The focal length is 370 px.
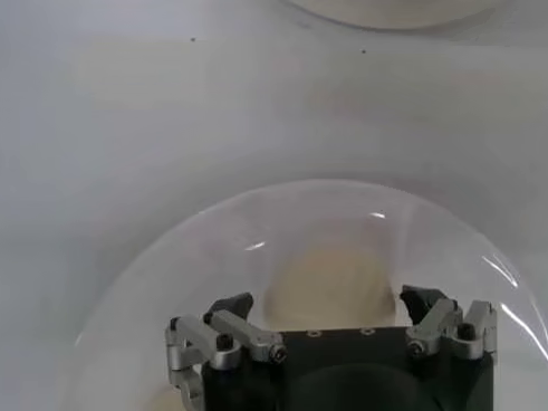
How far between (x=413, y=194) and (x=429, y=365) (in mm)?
120

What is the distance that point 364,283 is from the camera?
22.4 centimetres

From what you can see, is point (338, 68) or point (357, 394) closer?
point (357, 394)

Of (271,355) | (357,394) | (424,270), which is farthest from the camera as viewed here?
(424,270)

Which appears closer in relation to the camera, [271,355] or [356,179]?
[271,355]

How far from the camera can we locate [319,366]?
0.136 m

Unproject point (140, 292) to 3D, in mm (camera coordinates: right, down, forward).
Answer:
(-79, 51, 225)

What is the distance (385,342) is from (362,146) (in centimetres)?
13.6

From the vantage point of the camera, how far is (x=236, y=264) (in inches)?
9.07

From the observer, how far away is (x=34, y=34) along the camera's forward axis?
9.40 inches

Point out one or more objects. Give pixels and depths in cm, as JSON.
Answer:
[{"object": "pale baozi", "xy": [323, 285], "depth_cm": 22.3}]

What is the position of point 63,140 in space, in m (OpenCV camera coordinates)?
(-0.129, -0.040, 0.238)

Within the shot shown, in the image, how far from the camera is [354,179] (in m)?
0.242

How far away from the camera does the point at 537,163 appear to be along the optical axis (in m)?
0.245

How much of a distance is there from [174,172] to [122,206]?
0.038 metres

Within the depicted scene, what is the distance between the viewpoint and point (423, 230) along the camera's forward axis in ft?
0.759

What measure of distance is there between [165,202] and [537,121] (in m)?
0.263

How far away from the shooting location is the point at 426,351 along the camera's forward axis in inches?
5.53
